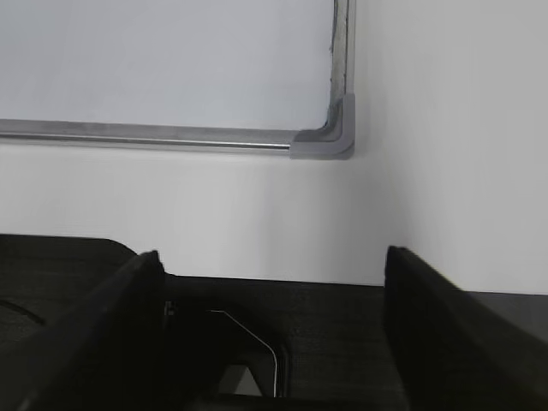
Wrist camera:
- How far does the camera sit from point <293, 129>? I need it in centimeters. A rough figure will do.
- 31 centimeters.
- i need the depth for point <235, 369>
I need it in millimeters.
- 869 millimeters.
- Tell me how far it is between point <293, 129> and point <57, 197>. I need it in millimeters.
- 187 millimeters.
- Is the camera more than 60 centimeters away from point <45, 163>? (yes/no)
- No.
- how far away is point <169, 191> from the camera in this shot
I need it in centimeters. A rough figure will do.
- 32 centimeters.
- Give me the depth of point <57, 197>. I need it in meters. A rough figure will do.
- 0.32 meters.
